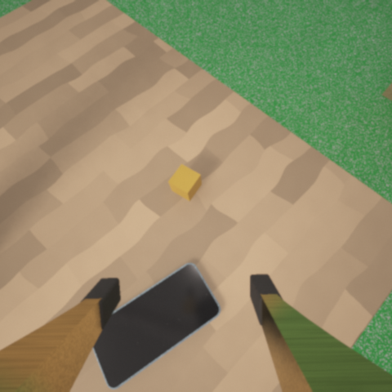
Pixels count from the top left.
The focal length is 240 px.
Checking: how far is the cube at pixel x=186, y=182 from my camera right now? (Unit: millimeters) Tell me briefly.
Around 323 mm.
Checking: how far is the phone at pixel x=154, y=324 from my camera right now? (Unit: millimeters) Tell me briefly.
Around 285 mm.
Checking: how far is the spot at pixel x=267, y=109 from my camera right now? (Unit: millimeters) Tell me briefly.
Around 1449 mm.
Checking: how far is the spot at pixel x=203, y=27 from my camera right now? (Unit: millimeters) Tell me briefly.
Around 1756 mm.
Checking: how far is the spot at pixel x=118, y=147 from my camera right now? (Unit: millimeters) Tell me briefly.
Around 389 mm.
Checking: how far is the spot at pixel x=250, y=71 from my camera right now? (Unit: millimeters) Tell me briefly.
Around 1570 mm.
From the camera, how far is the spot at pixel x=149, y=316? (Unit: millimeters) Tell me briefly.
Looks like 288 mm.
